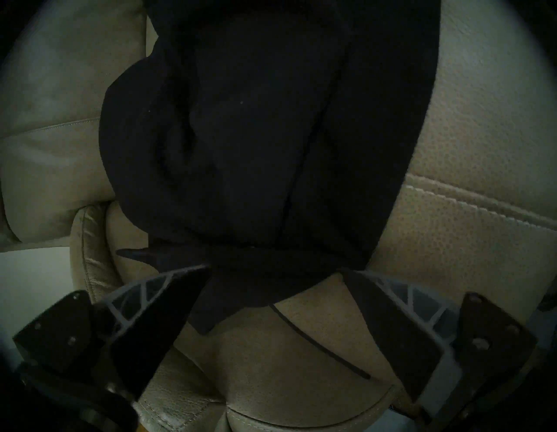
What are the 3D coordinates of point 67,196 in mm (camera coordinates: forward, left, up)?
(317, 373, 28)

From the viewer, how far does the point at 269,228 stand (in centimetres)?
11.7

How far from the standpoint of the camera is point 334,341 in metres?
0.152

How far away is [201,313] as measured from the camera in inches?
6.54

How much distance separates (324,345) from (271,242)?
10.7 cm

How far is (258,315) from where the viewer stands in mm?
191

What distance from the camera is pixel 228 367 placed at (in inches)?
6.20

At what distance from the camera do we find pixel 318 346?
0.170 m

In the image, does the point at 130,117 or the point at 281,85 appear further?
the point at 130,117

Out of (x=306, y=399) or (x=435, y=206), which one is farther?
(x=306, y=399)

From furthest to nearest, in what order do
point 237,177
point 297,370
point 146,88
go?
1. point 297,370
2. point 146,88
3. point 237,177

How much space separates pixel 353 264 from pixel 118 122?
180mm

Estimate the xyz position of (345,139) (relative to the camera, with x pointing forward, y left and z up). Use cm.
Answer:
(9.0, -3.1, 3.2)

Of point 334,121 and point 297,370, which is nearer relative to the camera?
point 334,121

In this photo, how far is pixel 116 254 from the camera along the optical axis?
0.261m

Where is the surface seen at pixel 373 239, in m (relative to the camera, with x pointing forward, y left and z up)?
(0.102, -0.048, -0.013)

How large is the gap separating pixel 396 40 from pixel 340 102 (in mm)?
32

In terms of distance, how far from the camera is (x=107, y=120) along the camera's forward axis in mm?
140

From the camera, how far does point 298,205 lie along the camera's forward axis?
0.356 feet

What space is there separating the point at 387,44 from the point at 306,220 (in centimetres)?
8.4

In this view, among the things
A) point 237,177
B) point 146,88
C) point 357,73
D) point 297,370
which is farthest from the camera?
point 297,370

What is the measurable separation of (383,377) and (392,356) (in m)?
0.099

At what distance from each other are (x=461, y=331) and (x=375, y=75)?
93 millimetres
